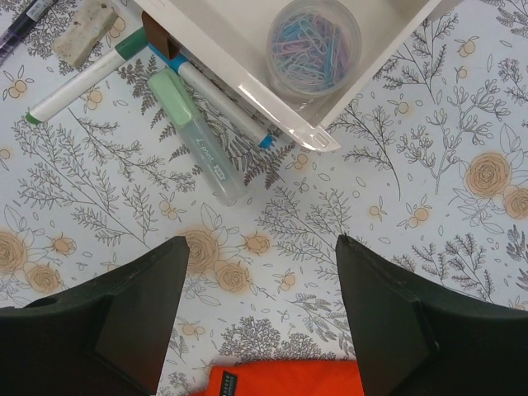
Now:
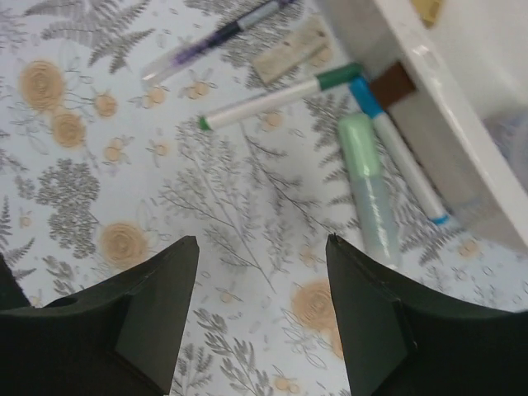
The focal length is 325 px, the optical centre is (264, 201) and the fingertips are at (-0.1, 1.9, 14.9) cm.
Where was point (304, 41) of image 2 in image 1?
[91, 16]
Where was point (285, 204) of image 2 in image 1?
[133, 170]
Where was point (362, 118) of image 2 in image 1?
[165, 73]
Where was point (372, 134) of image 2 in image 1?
[182, 85]
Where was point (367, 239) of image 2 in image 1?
[210, 179]
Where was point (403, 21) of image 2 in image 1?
out of view
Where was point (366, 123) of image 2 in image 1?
[171, 76]
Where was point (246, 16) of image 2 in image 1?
[32, 6]
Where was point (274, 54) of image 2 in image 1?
[69, 36]
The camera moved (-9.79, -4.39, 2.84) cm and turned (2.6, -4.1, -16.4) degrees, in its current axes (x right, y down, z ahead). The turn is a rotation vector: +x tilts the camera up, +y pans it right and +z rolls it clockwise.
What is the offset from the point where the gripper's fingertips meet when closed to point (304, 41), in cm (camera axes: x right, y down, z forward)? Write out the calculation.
Same point in image 1: (91, 16)
Lens distortion: small
Corrected for the turn = (91, 16) rotated by (-2.6, 4.1, 16.4) degrees = (177, 4)
Disparity in x = 177 - 304 = -127 px
Pixels from centre = 177 - 264 = -87 px
Depth = (focal length * move right - pixels from centre * move ahead) / disparity = (325 * (-9.79) - (-87) * 2.84) / (-127) = (-3181.75 - (-247.08)) / (-127) = -2934.67 / (-127) = 23.1 cm
Right of the camera = (x - centre x) * depth / focal length = (304 - 264) * 23.1 / 325 = 2.8 cm
Down from the camera = (y - centre y) * depth / focal length = (41 - 201) * 23.1 / 325 = -11.4 cm
Offset = (right, down, depth) - fingertips = (2.8, -11.4, 23.1) - (-0.1, 1.9, 14.9) = (2.9, -13.3, 8.2) cm
Is that point where the fingertips would close? no
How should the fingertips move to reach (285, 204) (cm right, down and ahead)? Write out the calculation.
Same point in image 1: (133, 170)
Lens distortion: small
Corrected for the turn = (133, 170) rotated by (-2.6, 4.1, 16.4) degrees = (171, 154)
Disparity in x = 171 - 285 = -114 px
Pixels from centre = 171 - 264 = -93 px
Depth = (focal length * move right - pixels from centre * move ahead) / disparity = (325 * (-9.79) - (-93) * 2.84) / (-114) = (-3181.75 - (-264.12)) / (-114) = -2917.63 / (-114) = 25.6 cm
Right of the camera = (x - centre x) * depth / focal length = (285 - 264) * 25.6 / 325 = 1.7 cm
Down from the camera = (y - centre y) * depth / focal length = (204 - 201) * 25.6 / 325 = 0.2 cm
Offset = (right, down, depth) - fingertips = (1.7, 0.2, 25.6) - (-0.1, 1.9, 14.9) = (1.8, -1.7, 10.7) cm
Is that point where the fingertips would close? no
